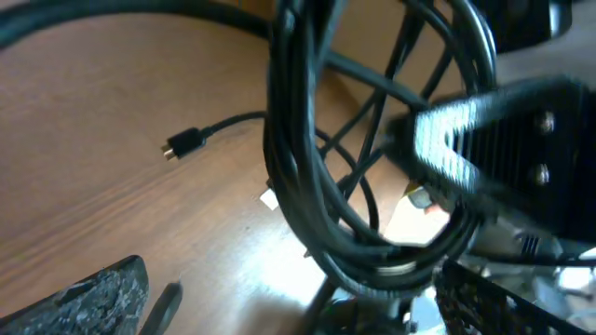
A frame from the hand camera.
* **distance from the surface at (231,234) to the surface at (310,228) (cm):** 40
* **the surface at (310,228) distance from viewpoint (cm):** 10
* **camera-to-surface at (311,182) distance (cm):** 9
